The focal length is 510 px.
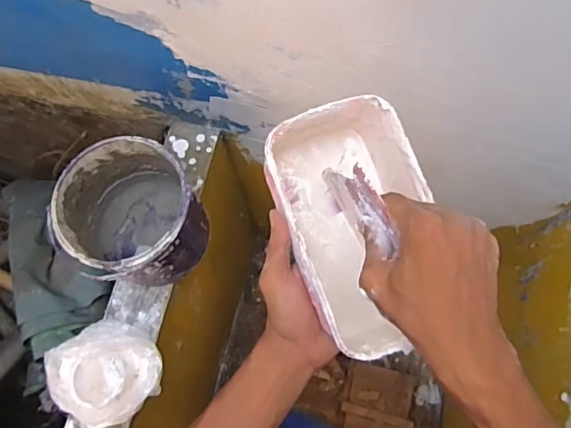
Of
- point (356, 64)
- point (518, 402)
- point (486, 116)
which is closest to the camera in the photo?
point (518, 402)

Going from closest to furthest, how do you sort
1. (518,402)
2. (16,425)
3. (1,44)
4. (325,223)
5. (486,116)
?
(518,402) < (325,223) < (486,116) < (1,44) < (16,425)

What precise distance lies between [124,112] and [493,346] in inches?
32.34

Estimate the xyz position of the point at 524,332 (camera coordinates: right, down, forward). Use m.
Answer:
(0.471, 0.232, 1.016)

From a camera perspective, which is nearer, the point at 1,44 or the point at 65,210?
the point at 65,210

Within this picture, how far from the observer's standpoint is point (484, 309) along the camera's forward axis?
1.045 ft

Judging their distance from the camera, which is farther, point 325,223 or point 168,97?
point 168,97

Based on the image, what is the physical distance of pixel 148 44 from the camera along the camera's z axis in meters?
0.705

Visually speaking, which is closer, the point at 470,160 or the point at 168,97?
the point at 470,160

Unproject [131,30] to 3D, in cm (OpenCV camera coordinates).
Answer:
(-21.1, -25.2, 68.3)

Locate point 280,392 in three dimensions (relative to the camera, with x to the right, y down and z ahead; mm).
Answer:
(-4, 148, 434)

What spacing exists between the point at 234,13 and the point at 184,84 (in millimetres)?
231

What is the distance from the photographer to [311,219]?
449 millimetres

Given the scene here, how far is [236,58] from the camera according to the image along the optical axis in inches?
26.55

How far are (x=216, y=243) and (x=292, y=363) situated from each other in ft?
2.034

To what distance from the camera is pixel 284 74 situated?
67.9 centimetres

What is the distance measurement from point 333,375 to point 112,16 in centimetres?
119.5

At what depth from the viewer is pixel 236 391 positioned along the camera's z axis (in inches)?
17.13

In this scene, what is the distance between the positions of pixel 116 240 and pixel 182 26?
15.07 inches

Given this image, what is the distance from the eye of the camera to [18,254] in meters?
1.119

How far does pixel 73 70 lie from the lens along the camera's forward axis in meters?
0.858

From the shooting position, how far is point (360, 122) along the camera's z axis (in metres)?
0.447

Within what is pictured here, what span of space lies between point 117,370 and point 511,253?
32.29 inches
